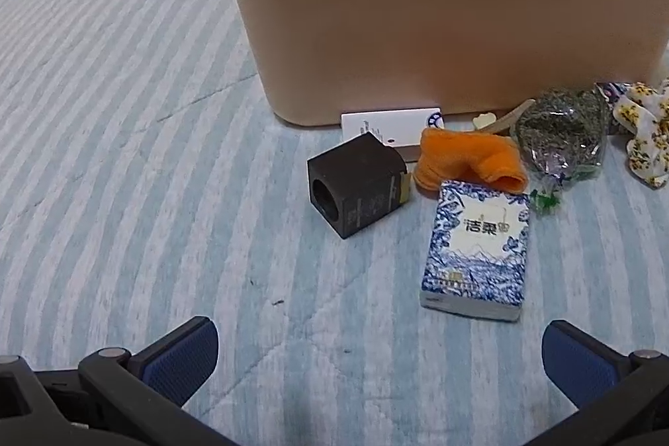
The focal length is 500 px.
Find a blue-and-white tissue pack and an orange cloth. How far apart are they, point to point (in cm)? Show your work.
Blue-and-white tissue pack: at (478, 259), depth ≈ 21.9 cm
Orange cloth: at (470, 163), depth ≈ 24.0 cm
Offset in the image plane ≈ 4.4 cm
Depth offset = 24.0 - 21.9 = 2.1 cm
Straight-line distance = sqrt(offset in the image plane^2 + depth offset^2) = sqrt(4.4^2 + 2.1^2) = 4.9 cm
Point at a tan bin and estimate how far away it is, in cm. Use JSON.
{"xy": [461, 4], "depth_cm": 23.6}
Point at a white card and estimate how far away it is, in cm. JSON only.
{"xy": [392, 120], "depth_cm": 28.3}
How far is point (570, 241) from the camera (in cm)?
24.7
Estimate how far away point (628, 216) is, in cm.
25.5
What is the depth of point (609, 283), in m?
0.233
